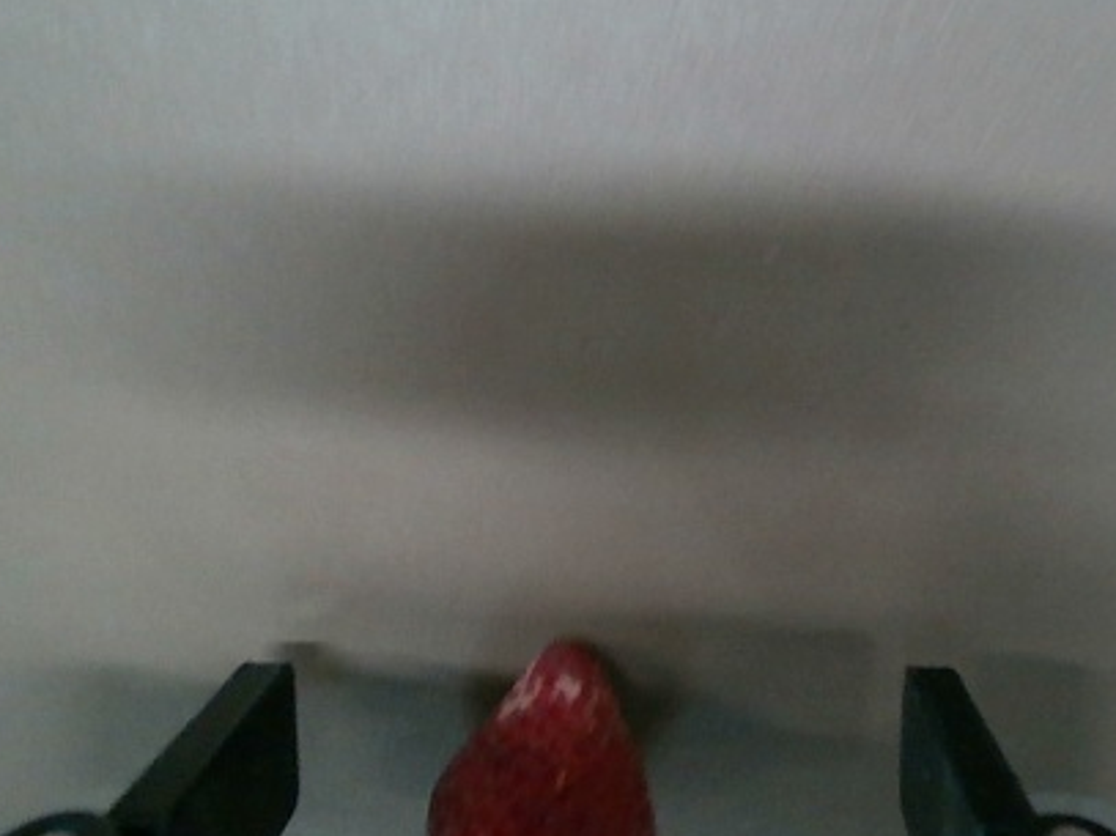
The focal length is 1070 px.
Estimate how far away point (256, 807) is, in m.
0.137
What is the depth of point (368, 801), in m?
0.155
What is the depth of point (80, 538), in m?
0.147
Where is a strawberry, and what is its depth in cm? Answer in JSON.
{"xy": [538, 815], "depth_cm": 13.4}
